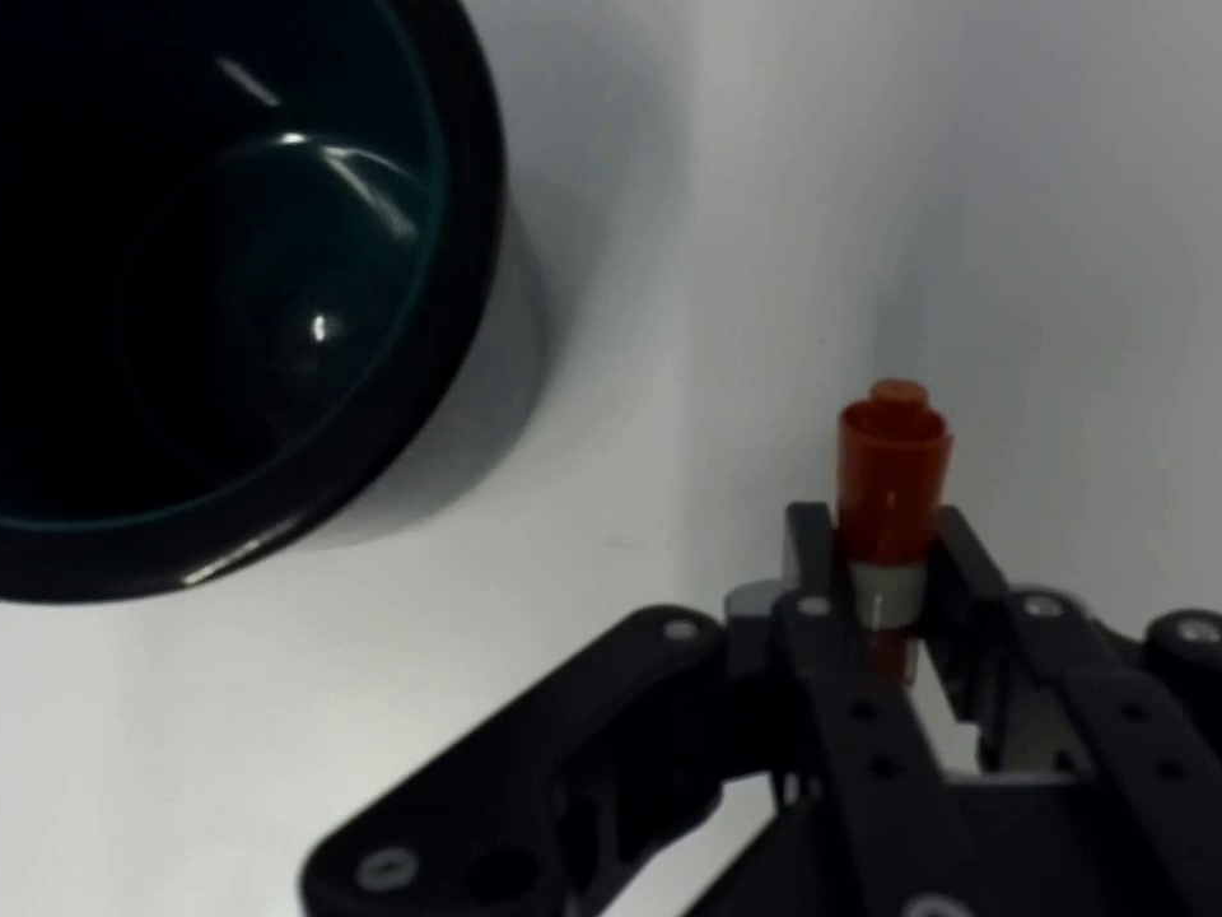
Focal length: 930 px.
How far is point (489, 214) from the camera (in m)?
0.12
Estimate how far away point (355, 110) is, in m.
0.19
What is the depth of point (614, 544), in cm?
21.4
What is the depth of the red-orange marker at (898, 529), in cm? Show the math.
Physical span ≈ 1.5 cm
Opposite edges: (839, 519), (932, 535)
Span in pixels = √((932 − 839)² + (535 − 519)²) = 94 px
Depth = focal length × physical span / span in pixels = 930 × 1.5 / 94 = 14.8 cm
